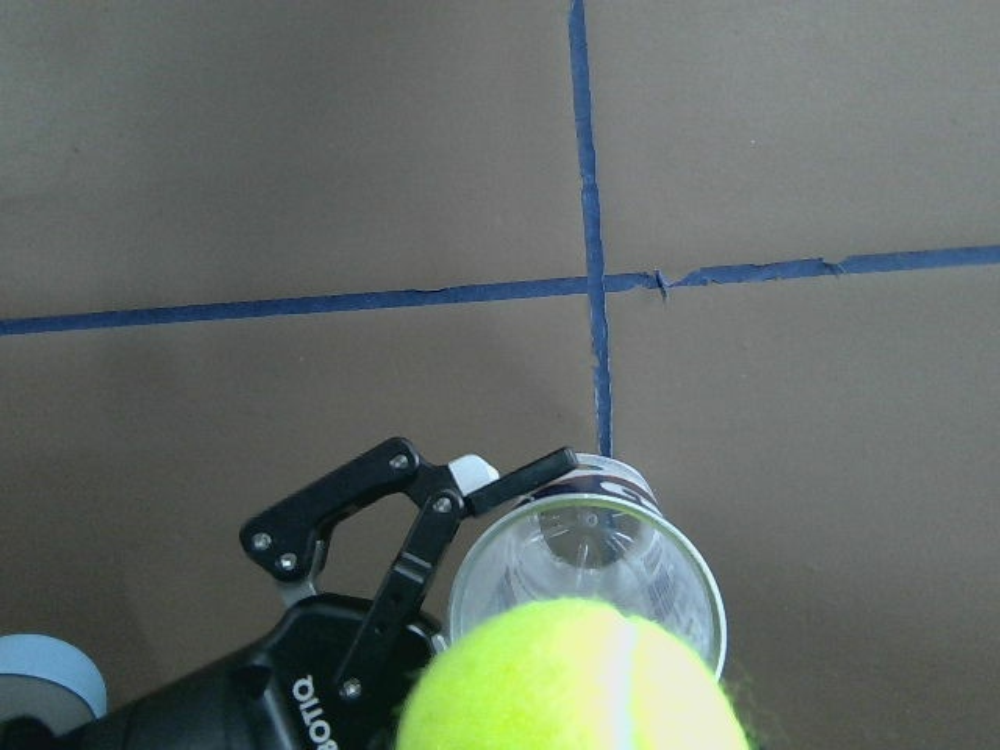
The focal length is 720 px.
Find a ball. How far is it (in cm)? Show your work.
Location: (560, 672)
Endpoints: (424, 674), (711, 674)
Apparent span = 711 - 424 = 287 px
Real span ≈ 6.0 cm
Depth = focal length * real span / apparent span = 720 * 6.0 / 287 = 15.1 cm
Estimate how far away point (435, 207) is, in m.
0.430
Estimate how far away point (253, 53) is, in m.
0.448
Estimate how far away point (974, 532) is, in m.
0.385
